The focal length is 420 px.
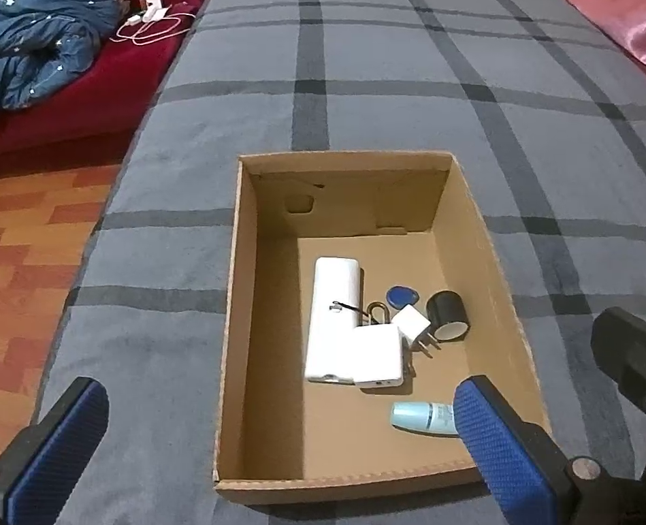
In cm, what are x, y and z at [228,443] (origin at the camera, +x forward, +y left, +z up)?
(24.8, 5.9, -11.7)

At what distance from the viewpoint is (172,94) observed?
677 millimetres

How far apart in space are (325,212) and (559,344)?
0.298 m

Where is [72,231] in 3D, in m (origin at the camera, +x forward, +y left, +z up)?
(1.260, 0.859, 0.107)

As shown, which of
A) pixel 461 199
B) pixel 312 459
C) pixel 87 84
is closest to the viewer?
pixel 312 459

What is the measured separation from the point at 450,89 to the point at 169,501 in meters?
0.729

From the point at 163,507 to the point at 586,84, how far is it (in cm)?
100.4

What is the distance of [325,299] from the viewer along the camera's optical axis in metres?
0.409

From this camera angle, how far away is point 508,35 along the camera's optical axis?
2.735 ft

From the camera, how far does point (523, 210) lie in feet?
1.663

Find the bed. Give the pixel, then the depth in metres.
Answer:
(421, 76), 0.705 metres

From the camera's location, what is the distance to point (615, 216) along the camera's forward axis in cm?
50.0

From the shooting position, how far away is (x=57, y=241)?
1.241 meters

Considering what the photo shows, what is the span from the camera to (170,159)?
565mm

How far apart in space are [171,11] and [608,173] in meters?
1.586

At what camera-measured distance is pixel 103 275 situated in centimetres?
44.6

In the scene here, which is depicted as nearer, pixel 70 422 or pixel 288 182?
pixel 70 422

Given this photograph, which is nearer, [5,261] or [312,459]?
[312,459]
